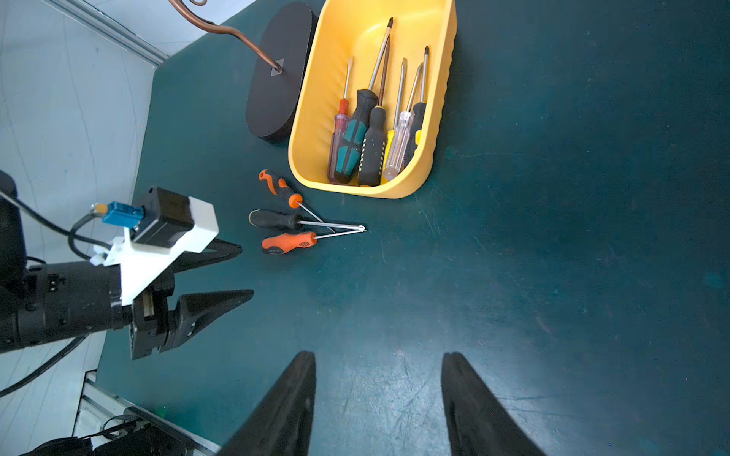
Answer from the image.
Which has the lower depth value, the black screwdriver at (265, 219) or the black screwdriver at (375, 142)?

The black screwdriver at (375, 142)

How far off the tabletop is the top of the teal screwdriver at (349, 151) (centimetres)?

3.2 cm

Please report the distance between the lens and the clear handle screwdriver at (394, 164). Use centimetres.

28.1 cm

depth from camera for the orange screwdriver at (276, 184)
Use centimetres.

38.3 cm

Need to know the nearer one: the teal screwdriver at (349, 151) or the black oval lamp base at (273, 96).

The teal screwdriver

